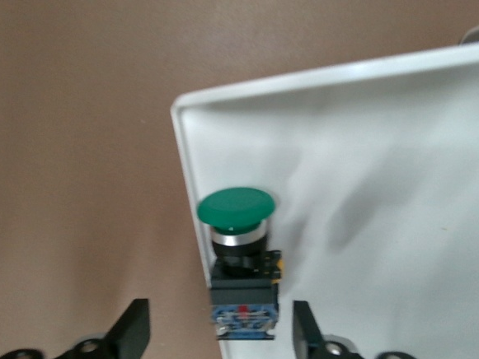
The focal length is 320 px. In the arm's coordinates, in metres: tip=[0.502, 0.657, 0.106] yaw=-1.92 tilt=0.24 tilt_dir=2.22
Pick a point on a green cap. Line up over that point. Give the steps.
Green cap: at (234, 210)
Going straight down, the gripper lands at: (227, 298)
Offset right in the image ≈ 0.003 m
Offset up in the image ≈ 0.049 m
Image right, in the arm's axes = (cos(yaw), sin(yaw)) = (cos(-1.92), sin(-1.92)) = (-0.342, -0.940)
Image up, in the arm's axes = (-sin(yaw), cos(yaw)) = (0.940, -0.342)
Move = offset right * image right + offset up * image up = 0.003 * (-0.342, -0.940) + 0.049 * (0.940, -0.342) = (0.045, -0.020) m
Goal = tip + move = (0.502, 0.657) + (0.045, -0.020) = (0.547, 0.637) m
Distance to move = sqrt(0.045^2 + (-0.020)^2) = 0.049 m
Already lined up (within 0.02 m)? 0.049 >= 0.02, so no
